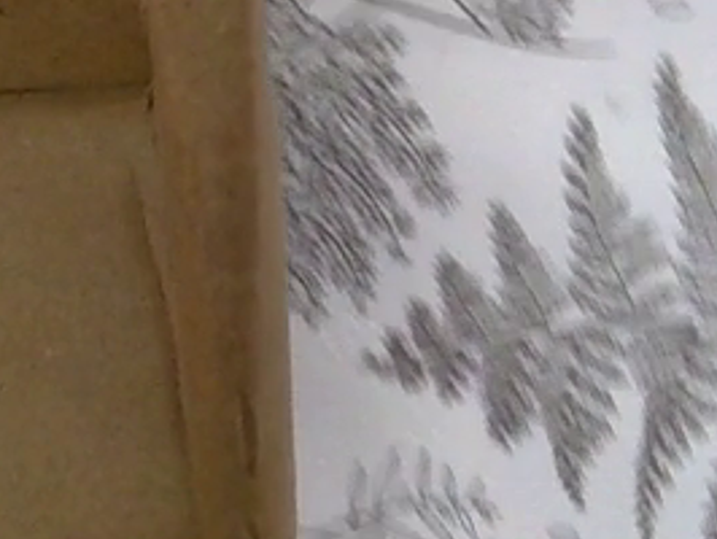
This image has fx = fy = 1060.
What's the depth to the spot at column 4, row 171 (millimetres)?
roughly 128 millimetres
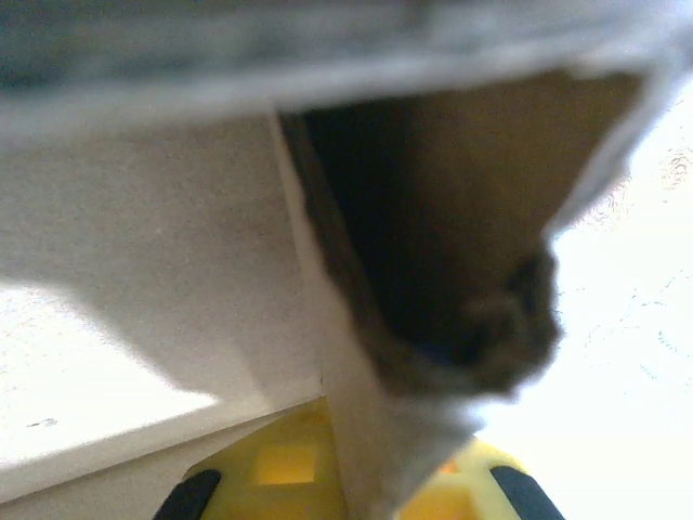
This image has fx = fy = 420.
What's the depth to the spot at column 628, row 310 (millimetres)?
roughly 217 millimetres
